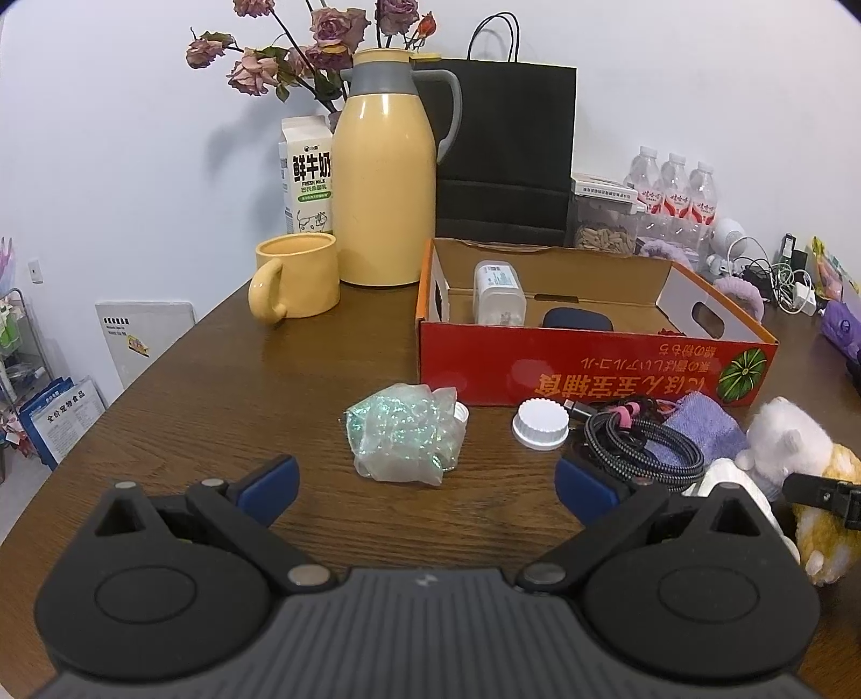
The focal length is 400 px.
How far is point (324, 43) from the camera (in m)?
0.39
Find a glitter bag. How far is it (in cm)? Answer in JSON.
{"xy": [406, 432], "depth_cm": 20.7}
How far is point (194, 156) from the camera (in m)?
0.68
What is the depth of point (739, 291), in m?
0.45
